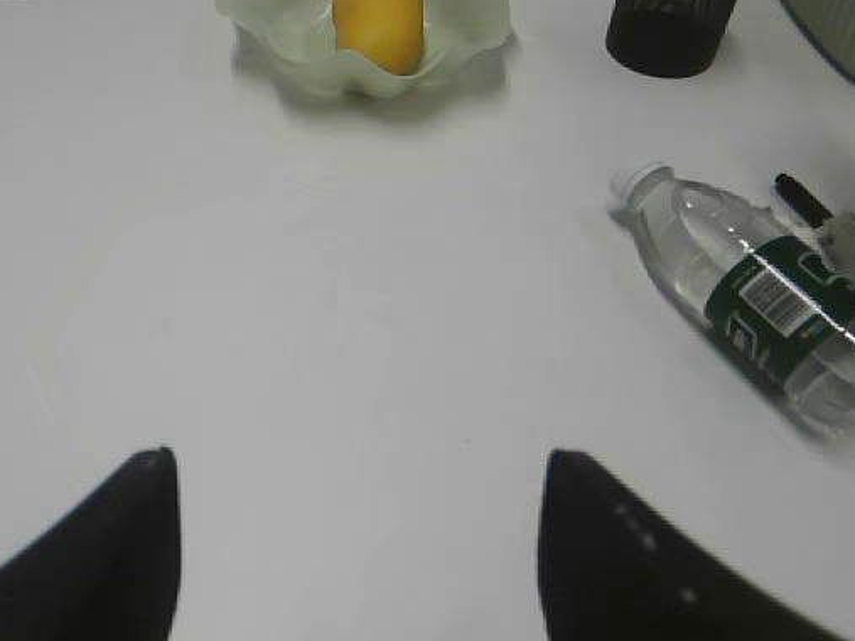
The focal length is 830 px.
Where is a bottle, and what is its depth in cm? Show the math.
Pixel: (732, 267)
Endpoints: (710, 328), (795, 237)
Size in the image = sqrt((795 - 710)**2 + (328 - 237)**2) = 125 px
Actual size ~ 5.9 cm
Depth = focal length * actual size / size in the image = 830 * 5.9 / 125 = 39.2 cm
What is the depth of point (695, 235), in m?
0.438
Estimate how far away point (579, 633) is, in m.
0.102
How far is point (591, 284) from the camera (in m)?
0.460
